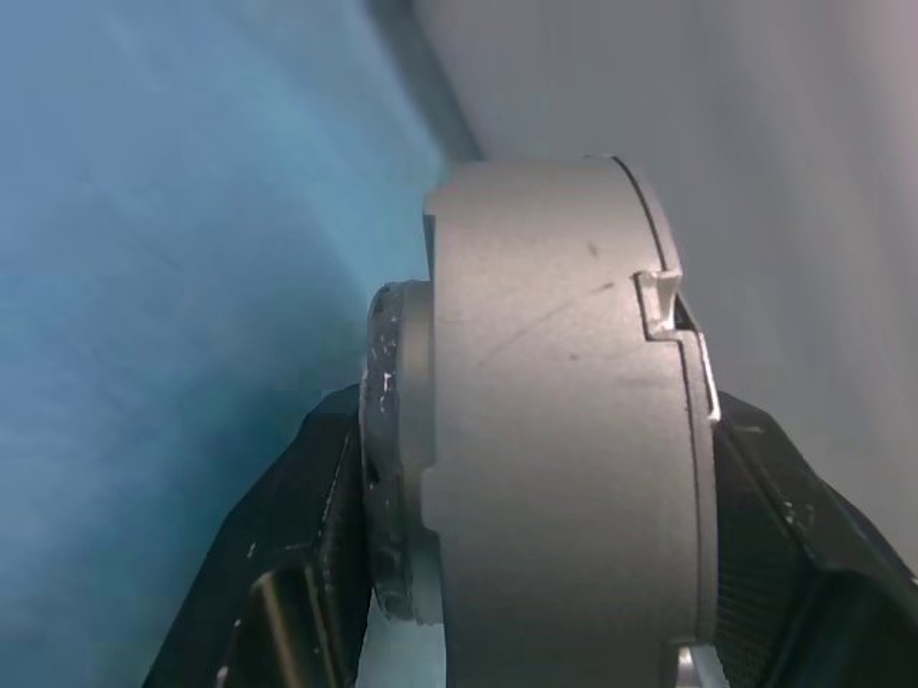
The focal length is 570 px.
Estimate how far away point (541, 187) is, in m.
0.079
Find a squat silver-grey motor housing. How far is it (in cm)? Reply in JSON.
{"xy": [540, 400], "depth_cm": 6.3}
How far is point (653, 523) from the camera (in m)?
0.061
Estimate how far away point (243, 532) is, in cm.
6.5
